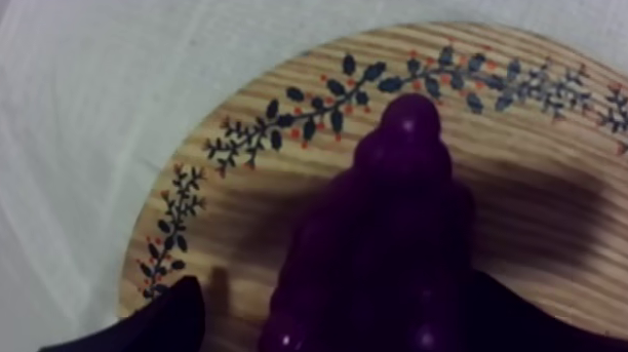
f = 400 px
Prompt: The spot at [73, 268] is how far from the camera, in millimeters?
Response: 221mm

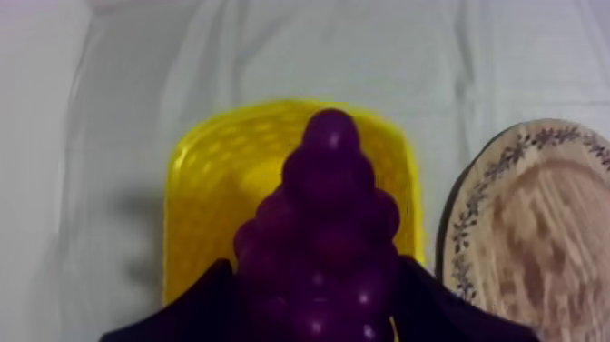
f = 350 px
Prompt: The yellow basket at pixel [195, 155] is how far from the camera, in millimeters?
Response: 270mm

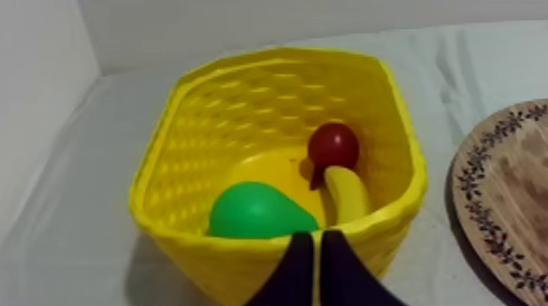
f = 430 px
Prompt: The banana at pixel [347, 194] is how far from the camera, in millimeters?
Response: 347mm

